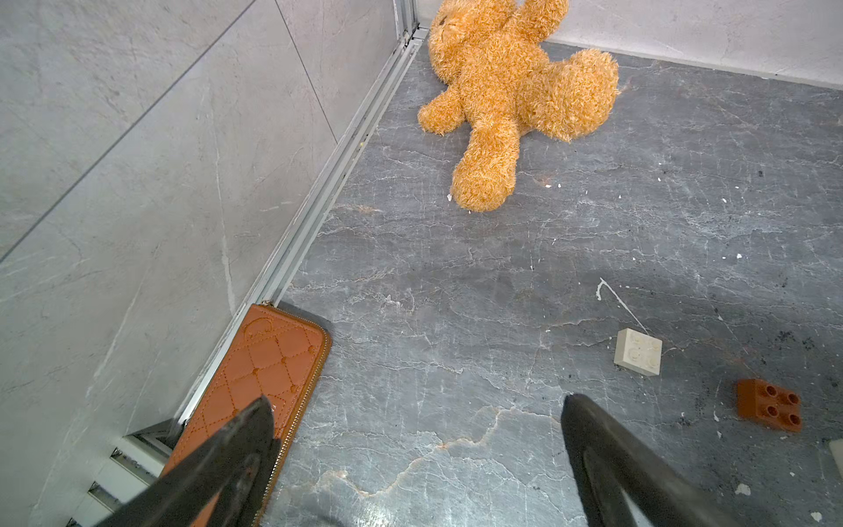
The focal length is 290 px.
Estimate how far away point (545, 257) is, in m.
0.348
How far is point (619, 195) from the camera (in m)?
0.371
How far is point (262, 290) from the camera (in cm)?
41.5
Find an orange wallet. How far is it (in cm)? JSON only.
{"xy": [254, 377], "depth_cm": 29.3}
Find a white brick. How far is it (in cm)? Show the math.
Pixel: (637, 351)
Edge pixels: (632, 370), (646, 334)
Size in pixels = sqrt((646 - 632)**2 + (370 - 334)**2) = 39 px
Real size ~ 3.6 cm
Distance = focal length * real size / size in pixels = 290 * 3.6 / 39 = 26.8 cm
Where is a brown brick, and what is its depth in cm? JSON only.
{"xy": [769, 406], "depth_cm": 25.3}
